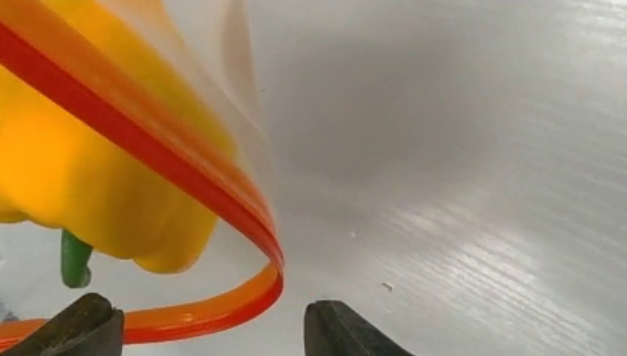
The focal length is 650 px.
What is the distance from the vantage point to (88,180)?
15.7 cm

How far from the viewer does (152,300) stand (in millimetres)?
317

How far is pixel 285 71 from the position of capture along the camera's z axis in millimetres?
264

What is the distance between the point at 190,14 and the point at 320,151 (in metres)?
0.087

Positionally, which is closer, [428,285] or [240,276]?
[428,285]

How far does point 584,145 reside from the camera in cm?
20.6

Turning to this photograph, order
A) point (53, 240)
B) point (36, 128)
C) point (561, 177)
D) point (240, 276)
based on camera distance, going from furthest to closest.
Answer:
1. point (53, 240)
2. point (240, 276)
3. point (561, 177)
4. point (36, 128)

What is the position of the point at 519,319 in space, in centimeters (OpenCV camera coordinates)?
(6.6, 4.6, 21.8)

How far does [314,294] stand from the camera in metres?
0.262

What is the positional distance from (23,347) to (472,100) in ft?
0.546

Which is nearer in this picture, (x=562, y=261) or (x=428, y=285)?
(x=562, y=261)

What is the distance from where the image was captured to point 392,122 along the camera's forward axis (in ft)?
0.787

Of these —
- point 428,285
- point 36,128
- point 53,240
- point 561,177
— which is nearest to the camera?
point 36,128

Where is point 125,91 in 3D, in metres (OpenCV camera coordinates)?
(-0.036, -0.017, 0.124)

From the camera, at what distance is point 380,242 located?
245 mm

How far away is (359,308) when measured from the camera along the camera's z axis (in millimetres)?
251

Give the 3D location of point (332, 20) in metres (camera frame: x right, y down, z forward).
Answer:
(0.006, -0.058, 0.251)

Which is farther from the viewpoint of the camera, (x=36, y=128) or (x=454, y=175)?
(x=454, y=175)

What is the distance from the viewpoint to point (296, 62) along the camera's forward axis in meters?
0.261

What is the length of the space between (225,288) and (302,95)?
93mm

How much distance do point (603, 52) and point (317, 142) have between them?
0.331 feet

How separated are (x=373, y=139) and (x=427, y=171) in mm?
24

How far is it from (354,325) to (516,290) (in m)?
0.114
